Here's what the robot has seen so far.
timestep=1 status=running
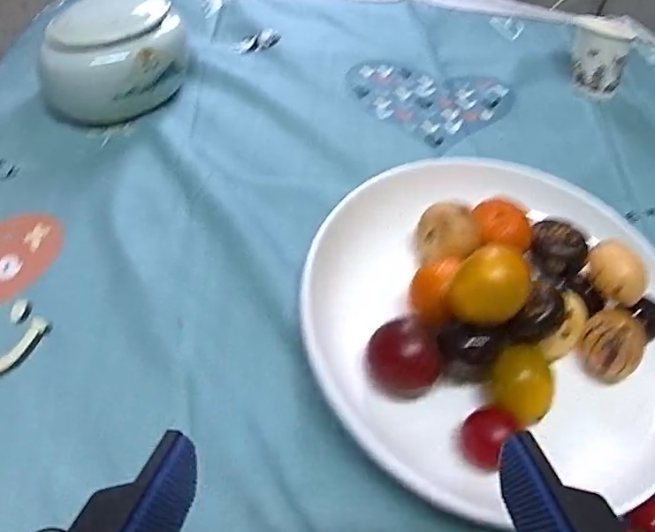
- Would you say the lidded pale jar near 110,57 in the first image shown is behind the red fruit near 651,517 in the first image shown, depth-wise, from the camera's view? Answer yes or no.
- yes
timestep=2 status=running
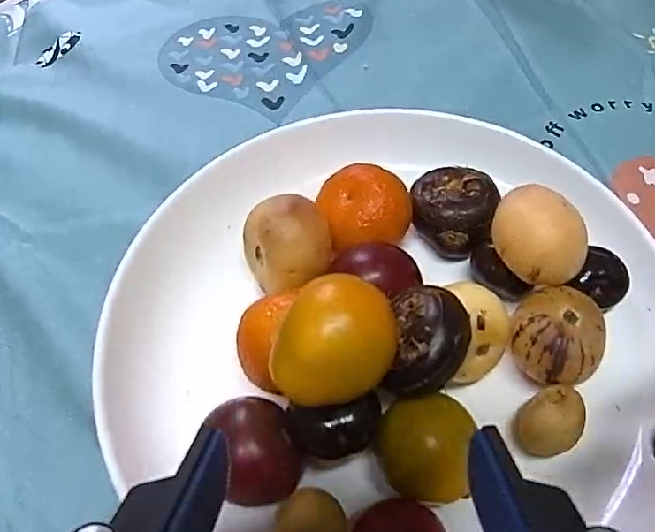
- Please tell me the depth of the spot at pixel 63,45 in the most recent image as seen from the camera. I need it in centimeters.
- Approximately 39.6 cm.
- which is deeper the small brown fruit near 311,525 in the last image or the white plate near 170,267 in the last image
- That's the white plate.
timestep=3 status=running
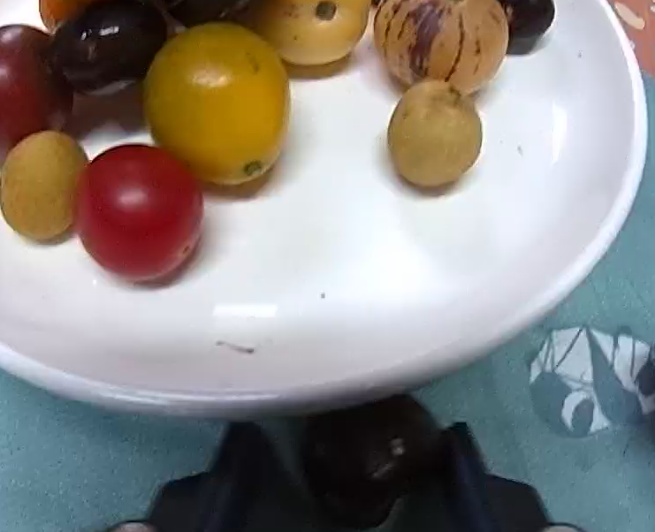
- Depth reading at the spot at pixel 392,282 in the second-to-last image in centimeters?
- Its depth is about 20.8 cm.
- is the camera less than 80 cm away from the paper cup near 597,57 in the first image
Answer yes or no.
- yes
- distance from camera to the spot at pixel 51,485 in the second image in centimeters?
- Roughly 19.7 cm from the viewpoint.
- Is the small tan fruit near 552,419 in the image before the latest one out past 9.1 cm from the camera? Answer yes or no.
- yes
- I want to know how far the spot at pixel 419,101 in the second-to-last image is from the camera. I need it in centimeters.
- Estimated at 33.6 cm.
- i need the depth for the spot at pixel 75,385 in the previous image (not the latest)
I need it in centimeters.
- That's 22.4 cm.
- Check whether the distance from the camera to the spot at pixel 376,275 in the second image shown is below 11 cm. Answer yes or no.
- no
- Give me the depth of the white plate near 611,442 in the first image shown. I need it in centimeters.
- 26.8 cm.
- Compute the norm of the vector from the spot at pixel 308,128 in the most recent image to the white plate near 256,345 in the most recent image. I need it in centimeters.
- Close to 7.0 cm.
